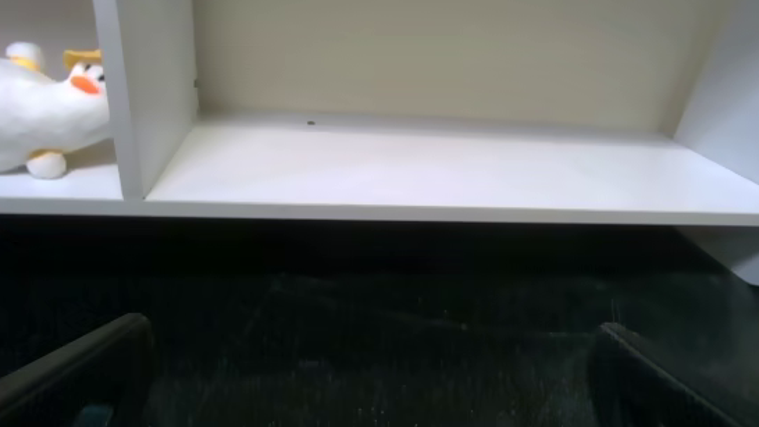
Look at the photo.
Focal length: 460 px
The distance separating the white duck plush @ (14,118) from the fingertips is 30 centimeters.
